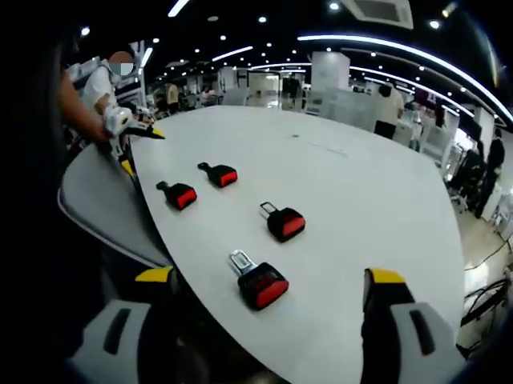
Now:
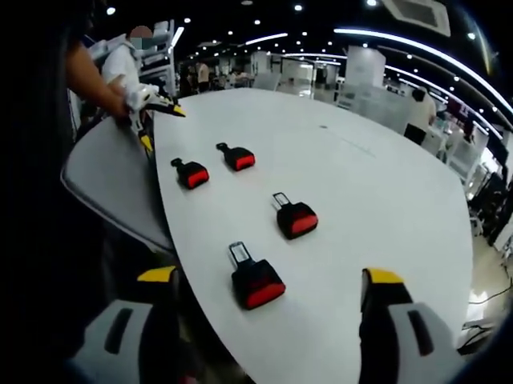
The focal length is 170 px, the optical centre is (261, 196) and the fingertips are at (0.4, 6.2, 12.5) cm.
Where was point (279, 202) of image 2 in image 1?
[267, 211]
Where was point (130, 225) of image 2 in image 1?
[130, 247]
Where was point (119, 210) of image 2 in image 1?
[118, 234]
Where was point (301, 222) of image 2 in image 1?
[290, 225]
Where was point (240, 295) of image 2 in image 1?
[248, 298]
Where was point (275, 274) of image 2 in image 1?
[277, 273]
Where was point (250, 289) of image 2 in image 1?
[257, 290]
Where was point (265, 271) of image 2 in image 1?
[268, 272]
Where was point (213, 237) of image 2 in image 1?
[211, 251]
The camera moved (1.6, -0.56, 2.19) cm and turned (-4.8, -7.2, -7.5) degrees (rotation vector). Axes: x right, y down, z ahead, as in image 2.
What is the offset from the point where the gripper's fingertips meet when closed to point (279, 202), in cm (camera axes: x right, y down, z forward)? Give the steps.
Same point in image 1: (267, 211)
Lens distortion: small
Corrected for the turn = (267, 211) rotated by (4.8, 7.2, 7.5) degrees = (287, 199)
Disparity in x = 287 − 279 = 8 px, too small to triangulate
Depth ≈ 28.0 cm
Right of the camera = (x − centre x) × depth / focal length = (279 − 261) × 28.0 / 170 = 3.0 cm
Down from the camera = (y − centre y) × depth / focal length = (202 − 196) × 28.0 / 170 = 1.0 cm
From the fingertips = (right, down, depth) − fingertips = (3.0, 1.0, 28.0) − (0.4, 6.2, 12.5) = (2.6, -5.2, 15.5) cm
Between the fingers? no
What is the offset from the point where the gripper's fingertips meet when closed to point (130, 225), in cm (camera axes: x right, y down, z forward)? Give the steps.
Same point in image 1: (130, 247)
Lens distortion: noticeable, but triangulation still works here
Corrected for the turn = (130, 247) rotated by (4.8, 7.2, 7.5) degrees = (159, 214)
Disparity in x = 159 − 130 = 29 px
Pixels from centre = 159 − 261 = -102 px
Depth = (focal length × move right − pixels from centre × move ahead) / disparity = (170 × 1.6 − (-102) × 2.19) / 29 = (272 − (-223.38)) / 29 = 495.38 / 29 = 17.1 cm
Right of the camera ≈ -17.2 cm
Down from the camera ≈ 3.8 cm
From the fingertips = (right, down, depth) − fingertips = (-17.2, 3.8, 17.1) − (0.4, 6.2, 12.5) = (-17.6, -2.4, 4.6) cm
Between the fingers? no
